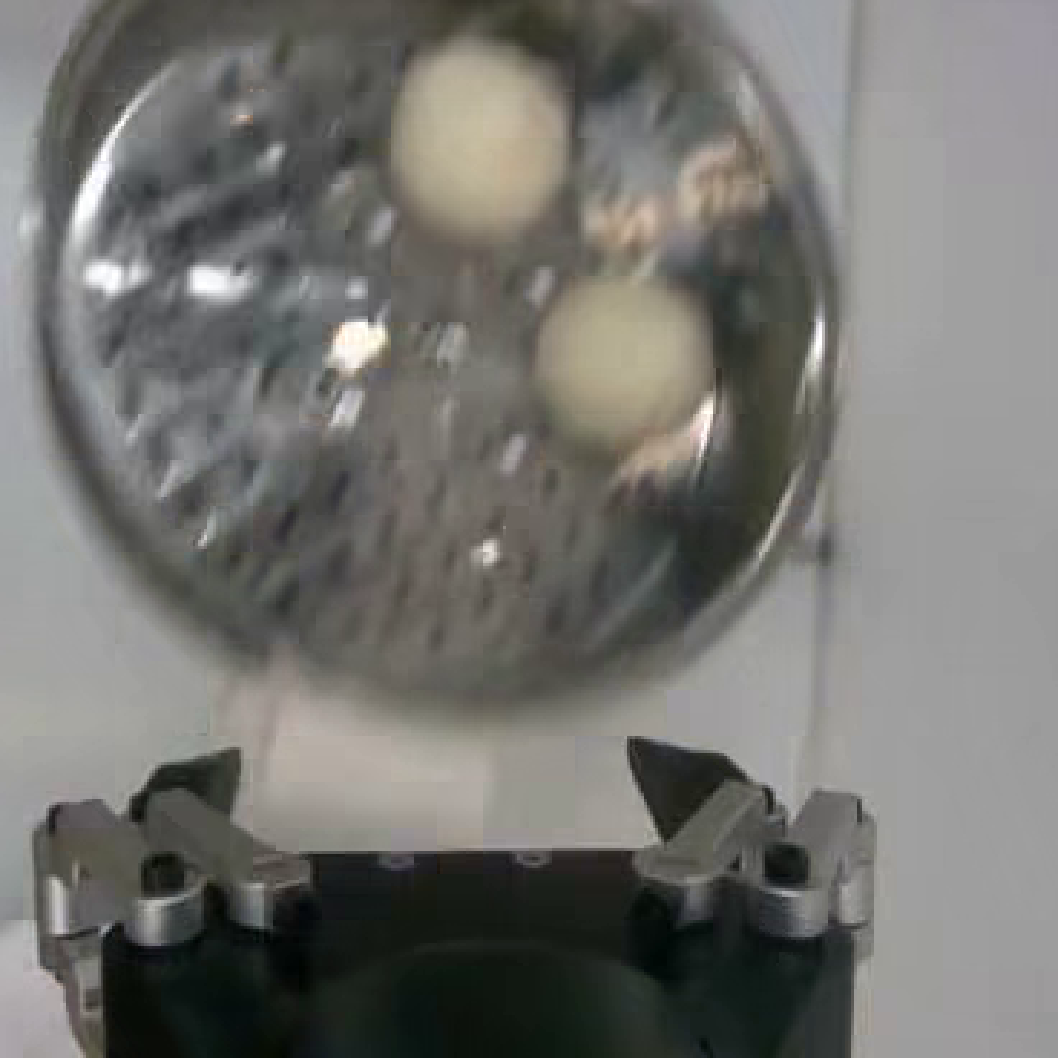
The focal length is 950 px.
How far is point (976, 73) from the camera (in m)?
0.585
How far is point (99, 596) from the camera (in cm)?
48.0
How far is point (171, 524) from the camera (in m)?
0.349
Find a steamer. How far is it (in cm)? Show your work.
Pixel: (435, 346)
Opposite edges: (44, 356), (835, 356)
Span in pixels = 835 - 44 = 791 px
Actual span ~ 29.9 cm
Depth = focal length * actual span / span in pixels = 950 * 29.9 / 791 = 35.9 cm
